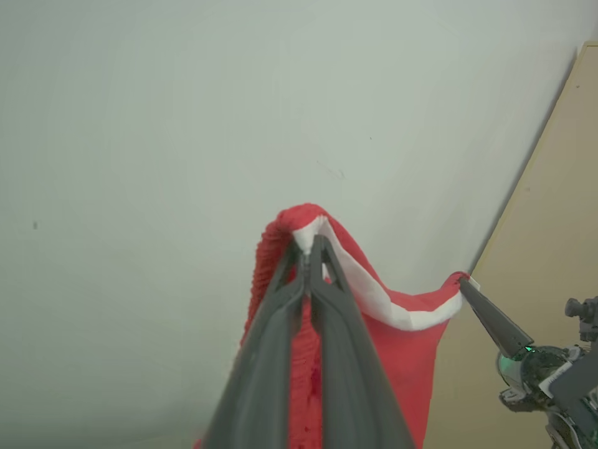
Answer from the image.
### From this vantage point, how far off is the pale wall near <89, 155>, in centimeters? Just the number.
39.5

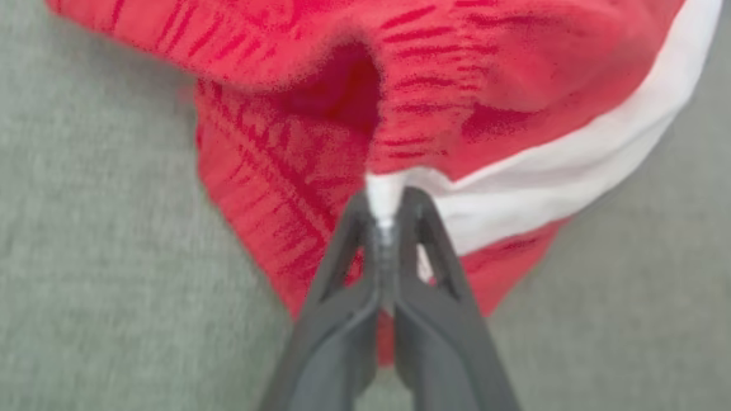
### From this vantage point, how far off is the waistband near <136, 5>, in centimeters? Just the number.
14.2

